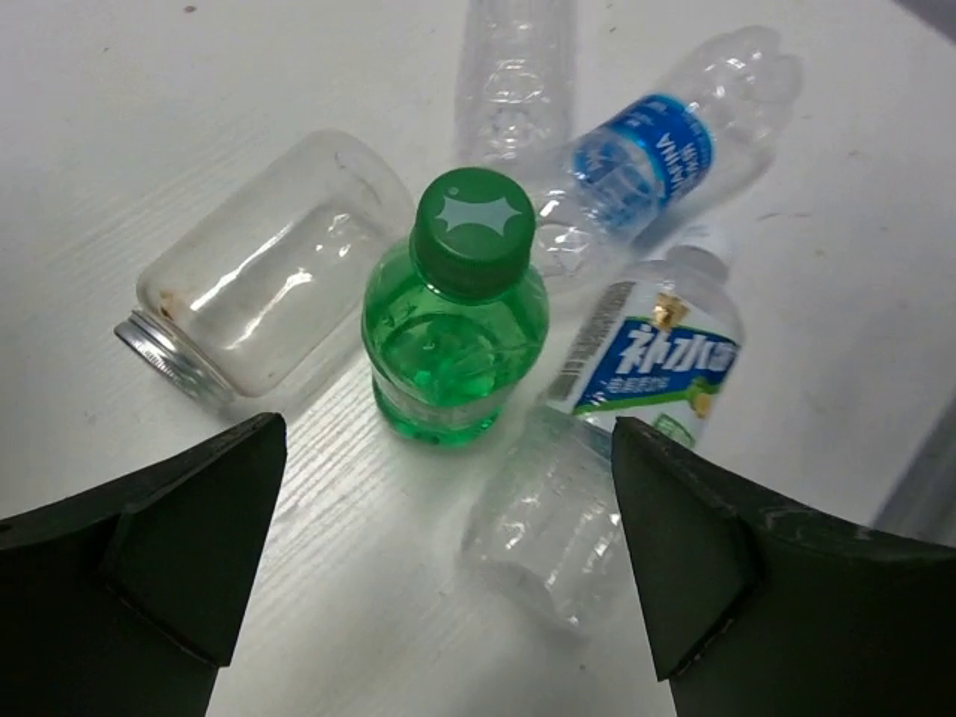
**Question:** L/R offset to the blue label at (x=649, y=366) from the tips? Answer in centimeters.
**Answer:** Close to 7.9 centimeters right.

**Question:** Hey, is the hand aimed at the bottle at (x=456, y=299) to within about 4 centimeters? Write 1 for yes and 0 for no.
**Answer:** 1

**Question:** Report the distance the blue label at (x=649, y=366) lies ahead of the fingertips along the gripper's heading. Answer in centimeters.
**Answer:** The blue label at (x=649, y=366) is 6.9 centimeters ahead.

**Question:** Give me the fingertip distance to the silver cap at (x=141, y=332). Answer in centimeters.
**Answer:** That's about 14.4 centimeters.

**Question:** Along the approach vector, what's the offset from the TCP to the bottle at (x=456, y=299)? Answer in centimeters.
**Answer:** Approximately 2.8 centimeters.

